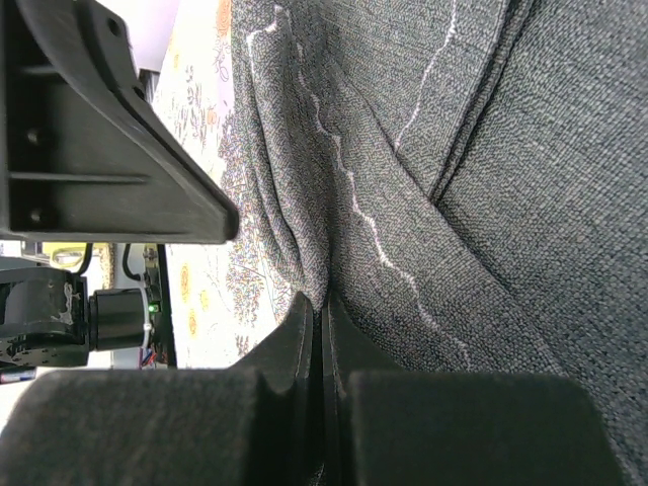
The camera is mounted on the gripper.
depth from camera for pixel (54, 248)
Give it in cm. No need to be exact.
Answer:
66 cm
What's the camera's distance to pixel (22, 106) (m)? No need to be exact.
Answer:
0.14 m
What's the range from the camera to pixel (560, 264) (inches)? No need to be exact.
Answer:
4 in
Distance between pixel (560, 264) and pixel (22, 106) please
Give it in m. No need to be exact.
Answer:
0.18 m
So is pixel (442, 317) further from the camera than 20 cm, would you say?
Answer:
No
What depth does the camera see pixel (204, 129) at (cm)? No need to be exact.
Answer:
31 cm
